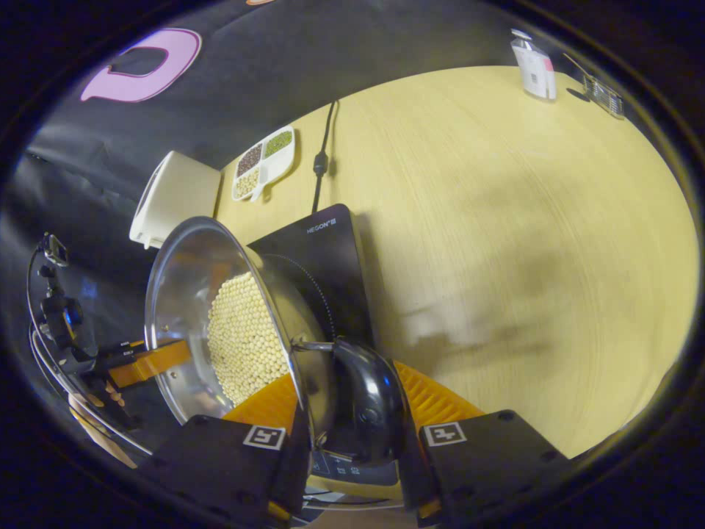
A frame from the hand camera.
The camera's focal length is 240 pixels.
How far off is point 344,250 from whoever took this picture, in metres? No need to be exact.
0.22 metres
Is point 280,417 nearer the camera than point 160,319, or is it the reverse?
Point 280,417
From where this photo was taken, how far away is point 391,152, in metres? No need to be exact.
0.29 metres
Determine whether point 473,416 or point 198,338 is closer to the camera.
Point 473,416
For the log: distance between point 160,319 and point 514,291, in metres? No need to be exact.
0.41 metres
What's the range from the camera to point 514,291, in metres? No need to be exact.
0.18 metres
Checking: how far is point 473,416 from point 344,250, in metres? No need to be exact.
0.18 metres
